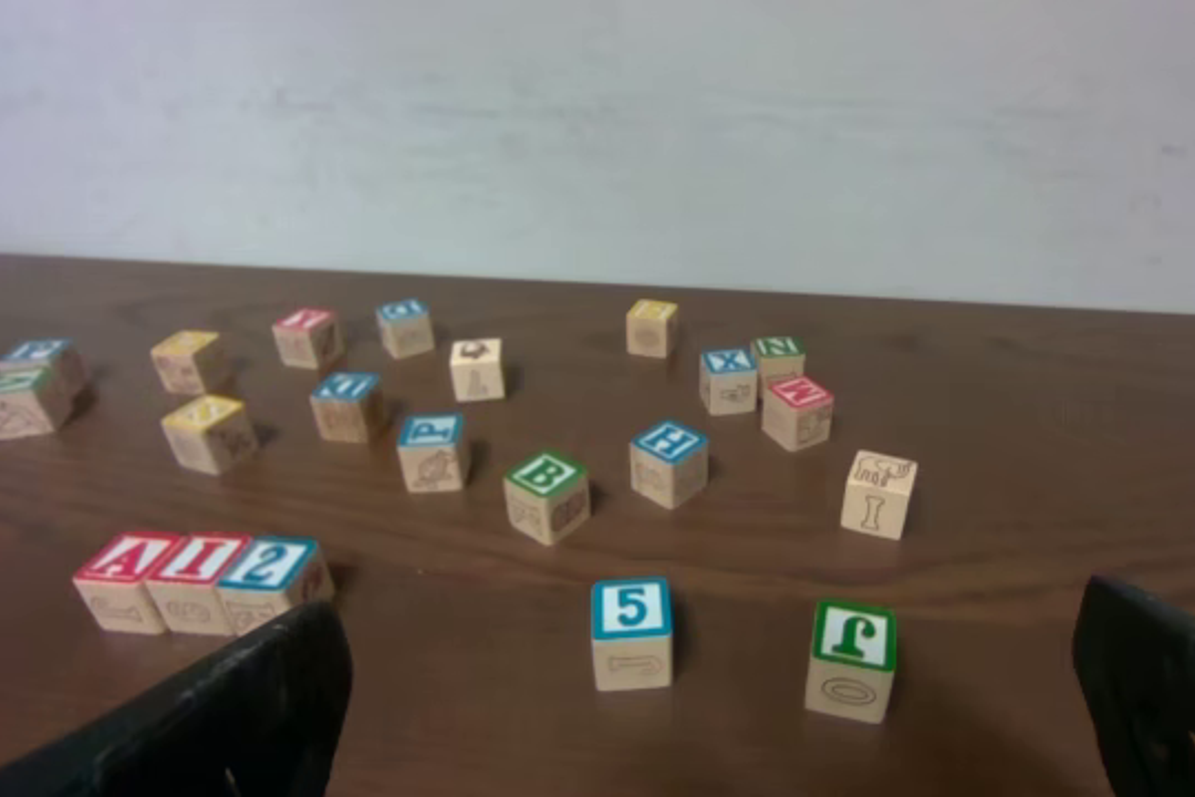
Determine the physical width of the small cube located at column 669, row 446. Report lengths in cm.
3.9 cm
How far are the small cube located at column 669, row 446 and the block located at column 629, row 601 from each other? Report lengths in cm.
10.5 cm
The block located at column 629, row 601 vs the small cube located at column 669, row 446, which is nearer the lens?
the block
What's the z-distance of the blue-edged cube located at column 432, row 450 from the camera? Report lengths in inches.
14.4 in
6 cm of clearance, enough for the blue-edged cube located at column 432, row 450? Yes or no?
yes
